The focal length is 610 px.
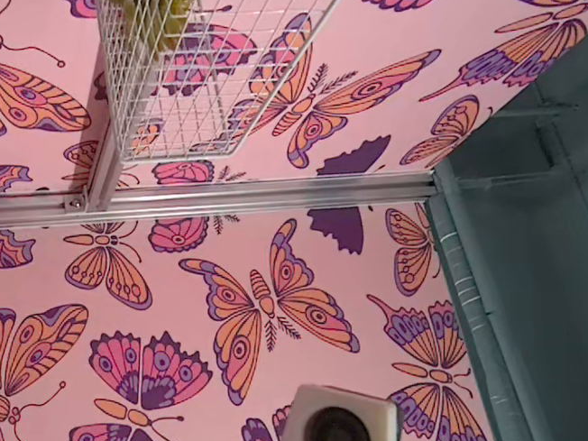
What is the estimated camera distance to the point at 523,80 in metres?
0.902

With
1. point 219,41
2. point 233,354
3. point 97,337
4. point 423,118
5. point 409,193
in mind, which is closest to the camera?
point 219,41

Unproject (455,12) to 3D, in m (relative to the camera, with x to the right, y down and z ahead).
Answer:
(0.145, -0.195, 0.731)

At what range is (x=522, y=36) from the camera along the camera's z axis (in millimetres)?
812

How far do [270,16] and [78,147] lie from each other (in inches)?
10.32

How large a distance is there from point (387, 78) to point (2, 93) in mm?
445

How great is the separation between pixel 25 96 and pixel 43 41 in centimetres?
8.0

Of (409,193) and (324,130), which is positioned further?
(409,193)

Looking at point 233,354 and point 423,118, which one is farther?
point 423,118

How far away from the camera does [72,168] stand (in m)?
0.757

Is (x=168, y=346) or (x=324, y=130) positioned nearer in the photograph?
(x=168, y=346)

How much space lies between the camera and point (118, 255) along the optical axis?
82.8 centimetres

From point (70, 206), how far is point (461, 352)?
0.588 meters

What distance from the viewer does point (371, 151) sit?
3.134 feet

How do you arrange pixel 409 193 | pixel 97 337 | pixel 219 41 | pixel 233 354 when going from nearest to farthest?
pixel 219 41
pixel 97 337
pixel 233 354
pixel 409 193

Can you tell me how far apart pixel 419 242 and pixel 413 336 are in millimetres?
143

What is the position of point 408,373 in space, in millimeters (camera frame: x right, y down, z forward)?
(143, 202, 941)

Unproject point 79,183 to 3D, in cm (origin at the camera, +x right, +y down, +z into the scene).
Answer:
(-28.7, -5.1, 79.3)

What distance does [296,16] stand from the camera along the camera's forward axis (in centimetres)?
65.3

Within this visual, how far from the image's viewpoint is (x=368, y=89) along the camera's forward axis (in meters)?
0.810

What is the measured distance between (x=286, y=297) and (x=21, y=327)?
14.90 inches

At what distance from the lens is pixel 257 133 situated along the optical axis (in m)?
0.819

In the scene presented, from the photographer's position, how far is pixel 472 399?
965mm
